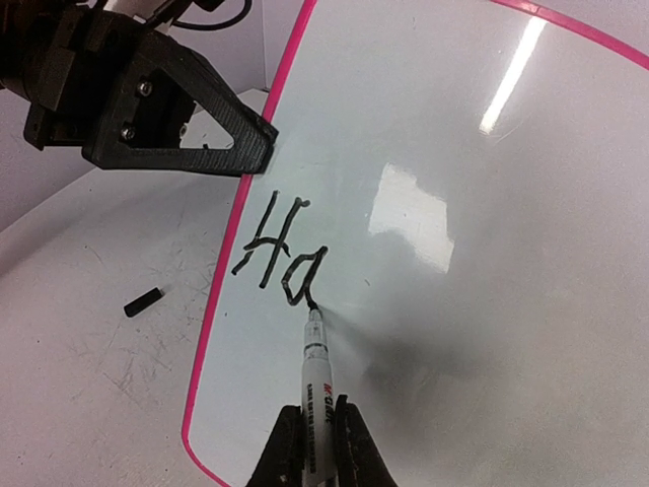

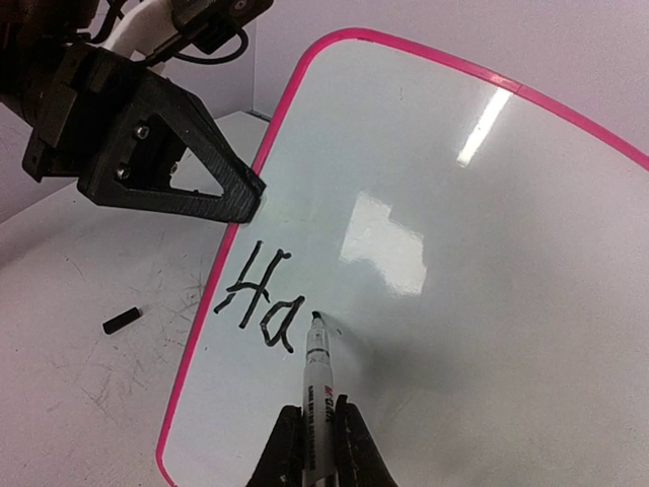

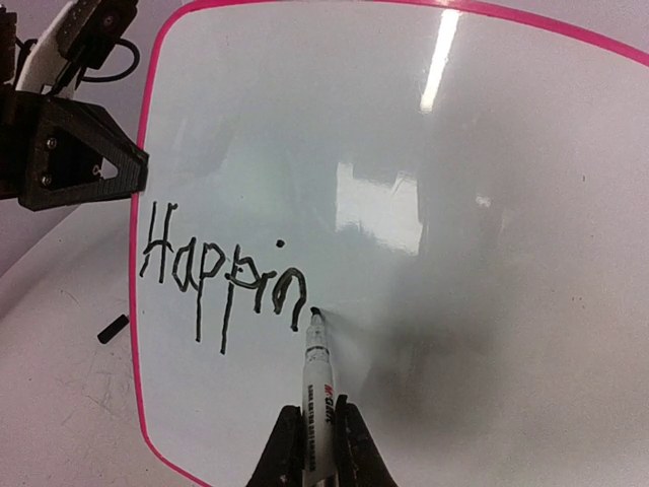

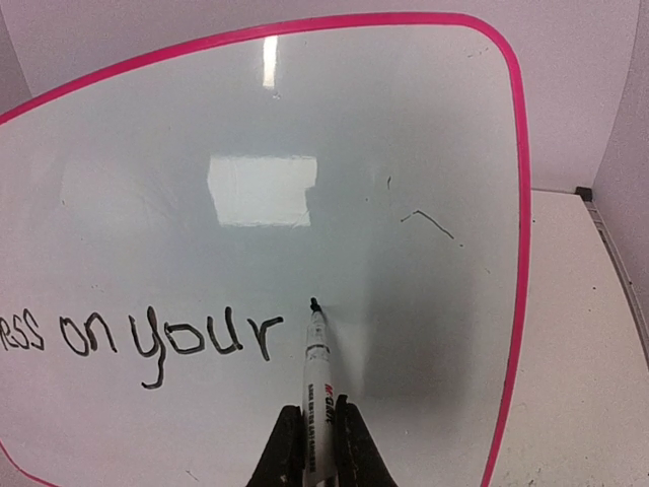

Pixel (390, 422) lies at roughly 16 cm from the camera.
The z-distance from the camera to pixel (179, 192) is 14 cm.
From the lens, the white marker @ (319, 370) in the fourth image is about 11 cm away.
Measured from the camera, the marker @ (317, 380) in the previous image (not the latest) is 10 cm away.
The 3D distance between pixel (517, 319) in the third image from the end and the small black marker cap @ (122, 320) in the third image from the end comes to 35 cm.
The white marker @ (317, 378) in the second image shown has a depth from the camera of 10 cm.
